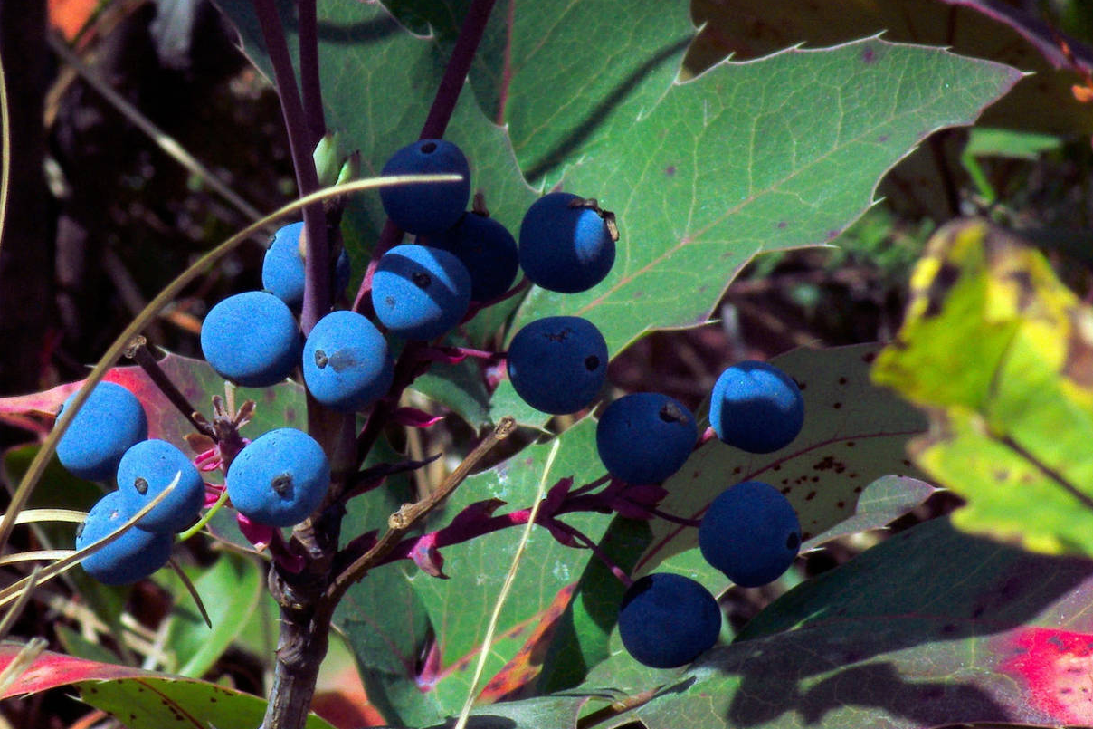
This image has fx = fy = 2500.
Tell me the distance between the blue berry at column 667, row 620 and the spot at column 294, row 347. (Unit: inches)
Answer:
That's roughly 1.7 in.
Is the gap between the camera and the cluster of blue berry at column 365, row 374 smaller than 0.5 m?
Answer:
yes
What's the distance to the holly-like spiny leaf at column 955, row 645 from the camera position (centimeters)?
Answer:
Estimated at 22.1 cm.
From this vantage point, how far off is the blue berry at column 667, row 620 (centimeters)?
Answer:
Approximately 23.0 cm.
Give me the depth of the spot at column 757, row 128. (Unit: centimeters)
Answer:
Depth: 24.4 cm.
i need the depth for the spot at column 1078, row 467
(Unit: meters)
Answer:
0.185 m or so.
